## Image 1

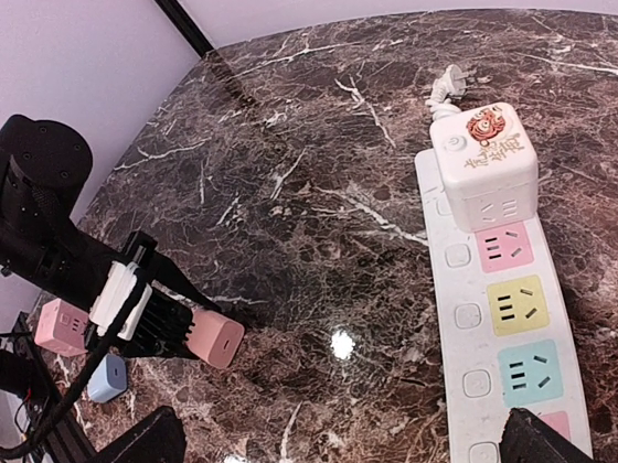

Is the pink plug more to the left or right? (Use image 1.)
Left.
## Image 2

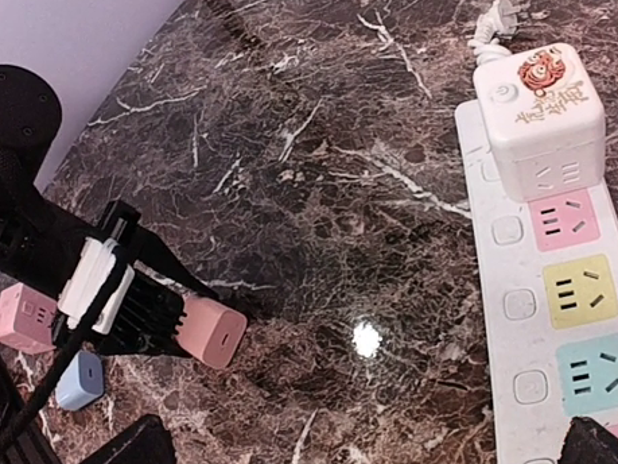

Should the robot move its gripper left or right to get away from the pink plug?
Right.
